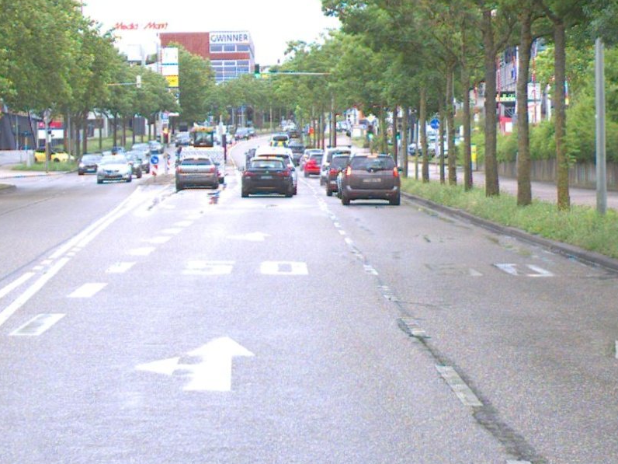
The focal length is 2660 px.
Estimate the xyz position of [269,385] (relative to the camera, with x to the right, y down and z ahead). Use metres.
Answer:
(-0.27, 1.02, 17.84)

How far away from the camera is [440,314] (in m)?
26.1

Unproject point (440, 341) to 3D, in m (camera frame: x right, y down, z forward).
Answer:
(1.09, 0.90, 22.14)

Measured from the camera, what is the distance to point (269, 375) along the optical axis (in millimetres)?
18497

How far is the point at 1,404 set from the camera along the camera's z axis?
640 inches

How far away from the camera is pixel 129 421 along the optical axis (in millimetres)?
15330

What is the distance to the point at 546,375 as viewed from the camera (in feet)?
61.7

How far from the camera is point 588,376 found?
18.7 m

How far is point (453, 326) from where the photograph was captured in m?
24.2

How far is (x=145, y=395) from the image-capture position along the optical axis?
17.0 m

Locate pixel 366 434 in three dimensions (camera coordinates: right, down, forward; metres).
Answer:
(0.32, 1.12, 14.77)

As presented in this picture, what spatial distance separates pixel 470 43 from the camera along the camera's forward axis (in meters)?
75.9
